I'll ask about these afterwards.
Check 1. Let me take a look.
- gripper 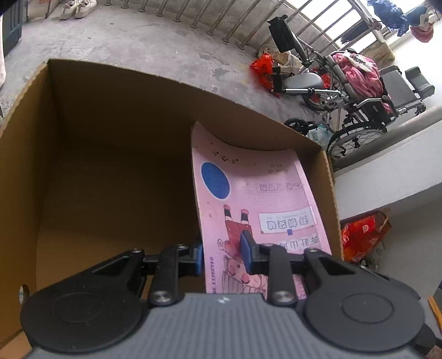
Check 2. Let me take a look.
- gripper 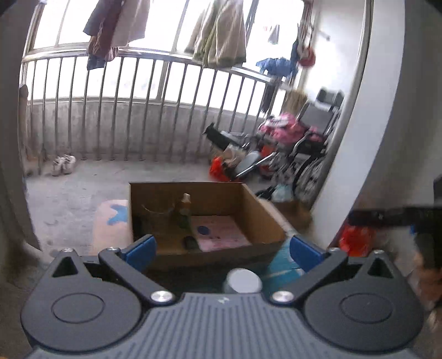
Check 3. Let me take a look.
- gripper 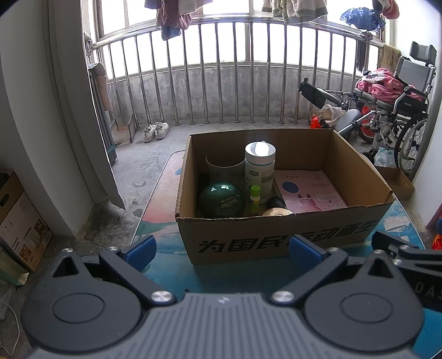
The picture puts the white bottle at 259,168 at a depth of 35.8 cm.
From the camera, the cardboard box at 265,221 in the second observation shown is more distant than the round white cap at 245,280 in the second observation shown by 19.2 cm.
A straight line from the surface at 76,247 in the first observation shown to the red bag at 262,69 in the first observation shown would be 155.2 cm long.
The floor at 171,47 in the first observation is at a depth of 109.4 cm.
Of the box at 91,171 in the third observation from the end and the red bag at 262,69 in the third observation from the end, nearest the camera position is the box.
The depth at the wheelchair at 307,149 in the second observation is 153.2 cm.
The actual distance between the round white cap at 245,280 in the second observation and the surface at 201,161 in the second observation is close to 206.4 cm.
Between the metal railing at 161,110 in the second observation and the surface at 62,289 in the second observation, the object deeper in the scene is the metal railing at 161,110 in the second observation.
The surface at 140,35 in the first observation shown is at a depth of 99.1 cm.
